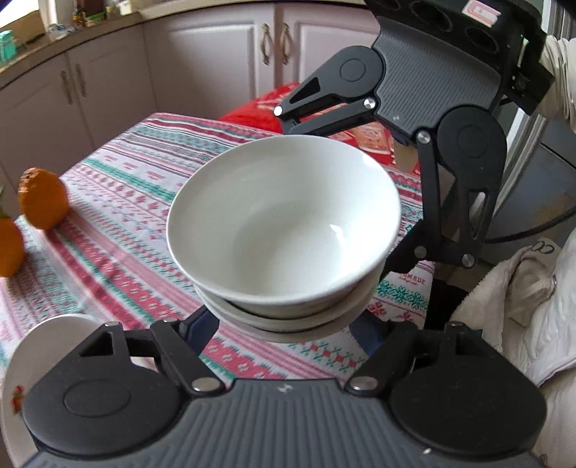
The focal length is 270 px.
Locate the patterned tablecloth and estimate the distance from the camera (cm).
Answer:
(118,223), 28.8 cm

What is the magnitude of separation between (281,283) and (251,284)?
0.016 meters

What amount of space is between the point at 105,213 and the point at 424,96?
1.205ft

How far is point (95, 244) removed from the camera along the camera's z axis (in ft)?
0.868

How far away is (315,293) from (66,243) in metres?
0.343

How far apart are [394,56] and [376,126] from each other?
419 millimetres

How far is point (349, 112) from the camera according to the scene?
14.6 centimetres

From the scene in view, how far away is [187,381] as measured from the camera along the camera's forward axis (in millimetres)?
60

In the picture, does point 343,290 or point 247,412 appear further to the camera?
point 343,290

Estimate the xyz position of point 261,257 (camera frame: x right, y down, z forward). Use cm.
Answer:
(-1.4, 0.8, 15.0)

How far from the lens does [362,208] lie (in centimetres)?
13.7

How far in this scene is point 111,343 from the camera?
8.1cm

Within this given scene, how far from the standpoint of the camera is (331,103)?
0.516 ft

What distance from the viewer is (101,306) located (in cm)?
21.4

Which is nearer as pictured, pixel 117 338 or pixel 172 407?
pixel 172 407

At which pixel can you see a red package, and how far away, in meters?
[367,136], 0.462 meters

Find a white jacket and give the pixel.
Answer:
[532, 288]

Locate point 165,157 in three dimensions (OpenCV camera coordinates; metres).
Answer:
(-0.190, -0.135, 0.381)

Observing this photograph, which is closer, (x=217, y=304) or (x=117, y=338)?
(x=117, y=338)

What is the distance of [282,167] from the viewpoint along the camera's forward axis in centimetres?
15.8
